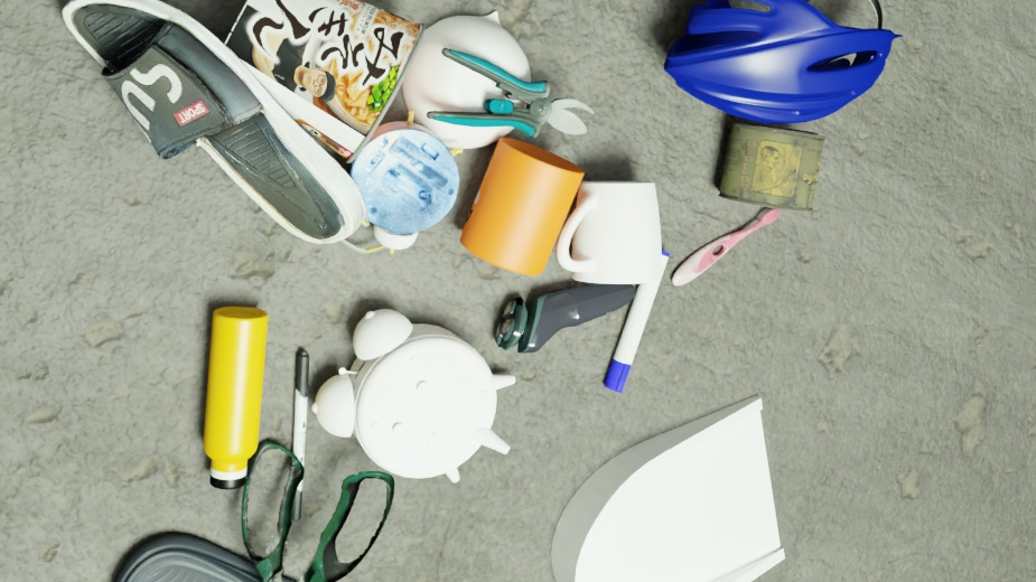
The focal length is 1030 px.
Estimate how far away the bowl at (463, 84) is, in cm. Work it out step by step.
Edges: (466, 15), (466, 149)
Physical size ≈ 11.3 cm
Apparent size = 149 − 15 = 134 px
Distance from the camera = focal length × physical size / apparent size = 1030 × 11.3 / 134 = 86.9 cm
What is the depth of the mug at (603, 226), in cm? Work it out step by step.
Edges: (555, 248), (663, 248)
Physical size ≈ 9.6 cm
Apparent size = 663 − 555 = 108 px
Distance from the camera = focal length × physical size / apparent size = 1030 × 9.6 / 108 = 91.6 cm
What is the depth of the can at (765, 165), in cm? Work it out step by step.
Edges: (723, 158), (818, 173)
Physical size ≈ 9.2 cm
Apparent size = √((818 − 723)² + (173 − 158)²) = 96 px
Distance from the camera = focal length × physical size / apparent size = 1030 × 9.2 / 96 = 98.7 cm
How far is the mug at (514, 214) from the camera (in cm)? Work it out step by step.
Edges: (542, 148), (496, 267)
Physical size ≈ 11.1 cm
Apparent size = √((542 − 496)² + (267 − 148)²) = 128 px
Distance from the camera = focal length × physical size / apparent size = 1030 × 11.1 / 128 = 89.3 cm
